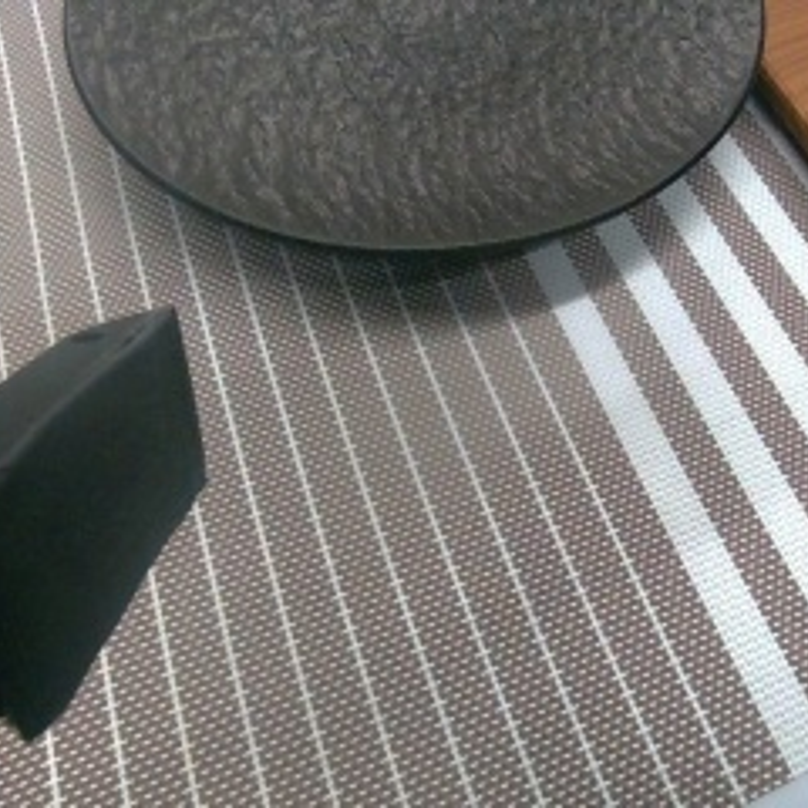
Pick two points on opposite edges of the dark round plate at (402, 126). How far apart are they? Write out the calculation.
True size ≈ 16.4 cm
Edges: (102, 126), (725, 126)
Size in pixels = 725 - 102 = 623 px
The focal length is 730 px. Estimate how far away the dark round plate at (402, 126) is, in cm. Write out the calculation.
Depth = focal length * true size / size in pixels = 730 * 16.4 / 623 = 19.2 cm
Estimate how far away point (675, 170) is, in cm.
18.8
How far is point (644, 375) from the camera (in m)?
0.190
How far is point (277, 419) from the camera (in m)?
0.180
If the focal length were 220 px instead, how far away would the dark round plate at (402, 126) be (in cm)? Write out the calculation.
Depth = focal length * true size / size in pixels = 220 * 16.4 / 623 = 5.8 cm
